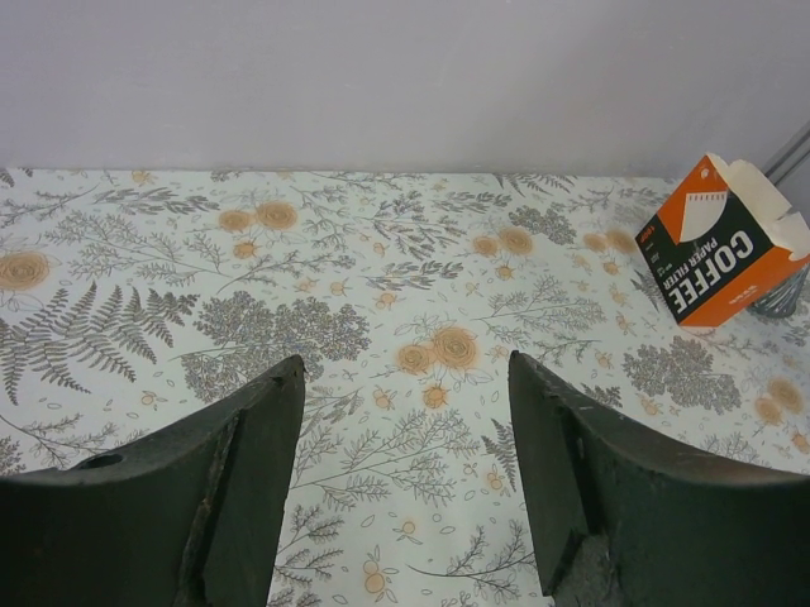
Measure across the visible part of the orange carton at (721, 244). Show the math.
Real size: about 14.2 cm
Endpoints: (680, 186), (758, 296)
Apparent size = sqrt((758 - 680)^2 + (296 - 186)^2) = 135 px
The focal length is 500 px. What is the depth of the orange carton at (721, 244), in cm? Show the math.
Distance from the camera = focal length * real size / apparent size = 500 * 14.2 / 135 = 52.6 cm
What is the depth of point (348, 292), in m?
0.461
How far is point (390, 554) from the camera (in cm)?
33.8
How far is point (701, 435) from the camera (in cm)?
46.2
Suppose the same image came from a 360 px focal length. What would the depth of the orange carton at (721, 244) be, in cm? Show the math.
Distance from the camera = focal length * real size / apparent size = 360 * 14.2 / 135 = 37.9 cm
